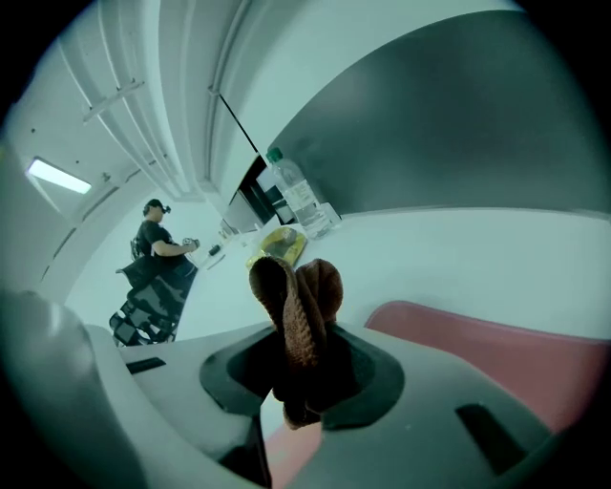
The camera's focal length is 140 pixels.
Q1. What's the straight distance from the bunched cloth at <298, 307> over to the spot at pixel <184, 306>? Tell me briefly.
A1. approx 778 mm

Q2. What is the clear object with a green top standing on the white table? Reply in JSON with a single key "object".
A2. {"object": "bottle"}

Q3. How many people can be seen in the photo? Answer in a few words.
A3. Just one person.

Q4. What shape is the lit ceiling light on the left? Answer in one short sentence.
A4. The lit ceiling light is a long, narrow rectangle.

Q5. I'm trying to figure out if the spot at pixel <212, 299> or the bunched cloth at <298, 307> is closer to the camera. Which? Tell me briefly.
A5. Should be the bunched cloth at <298, 307>.

